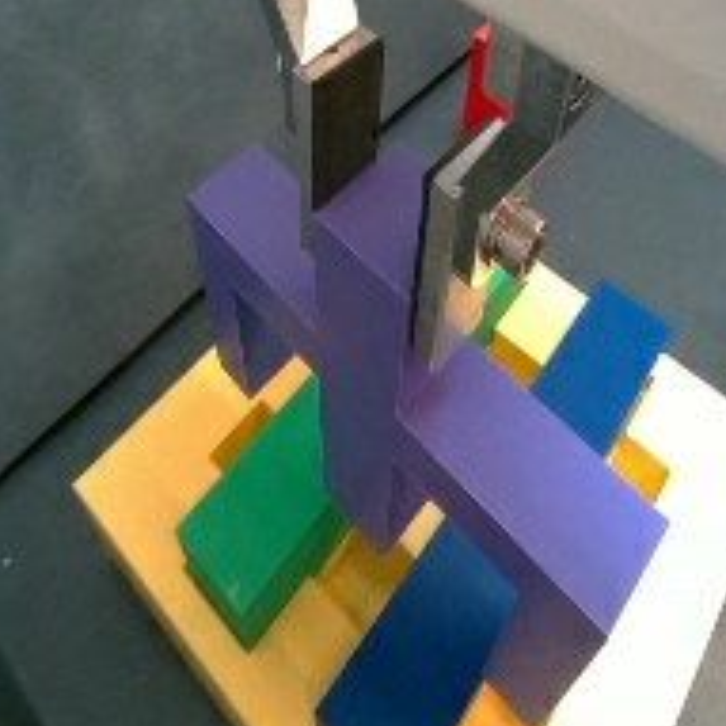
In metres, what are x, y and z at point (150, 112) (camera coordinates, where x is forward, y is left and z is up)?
(0.358, 0.128, 0.113)

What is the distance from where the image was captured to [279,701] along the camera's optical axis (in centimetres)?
21.3

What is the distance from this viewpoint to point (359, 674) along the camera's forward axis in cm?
18.9

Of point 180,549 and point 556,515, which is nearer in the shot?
point 556,515

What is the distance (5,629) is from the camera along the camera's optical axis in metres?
0.276

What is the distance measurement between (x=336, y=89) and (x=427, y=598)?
0.131 meters

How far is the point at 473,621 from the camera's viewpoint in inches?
7.88

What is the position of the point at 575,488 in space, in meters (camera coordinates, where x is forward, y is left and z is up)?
(0.149, -0.053, -0.024)

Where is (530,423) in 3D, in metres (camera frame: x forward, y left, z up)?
(0.157, -0.044, -0.012)

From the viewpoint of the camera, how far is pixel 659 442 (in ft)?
0.897

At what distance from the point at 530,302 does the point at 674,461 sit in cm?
9.0

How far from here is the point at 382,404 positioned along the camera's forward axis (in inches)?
6.26

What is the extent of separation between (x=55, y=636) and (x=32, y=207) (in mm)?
171

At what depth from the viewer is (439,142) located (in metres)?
0.471

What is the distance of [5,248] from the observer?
0.312 meters

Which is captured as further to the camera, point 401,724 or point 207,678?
point 207,678

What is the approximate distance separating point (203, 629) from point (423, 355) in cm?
14.2

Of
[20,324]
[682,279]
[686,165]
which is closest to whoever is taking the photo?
[20,324]

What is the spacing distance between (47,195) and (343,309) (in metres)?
0.247

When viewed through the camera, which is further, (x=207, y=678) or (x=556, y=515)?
(x=207, y=678)

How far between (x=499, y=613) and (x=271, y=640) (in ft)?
0.282

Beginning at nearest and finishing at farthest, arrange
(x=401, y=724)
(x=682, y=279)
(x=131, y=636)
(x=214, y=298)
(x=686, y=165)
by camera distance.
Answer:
(x=401, y=724), (x=214, y=298), (x=131, y=636), (x=682, y=279), (x=686, y=165)

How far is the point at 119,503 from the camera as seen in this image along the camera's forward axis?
0.250 metres
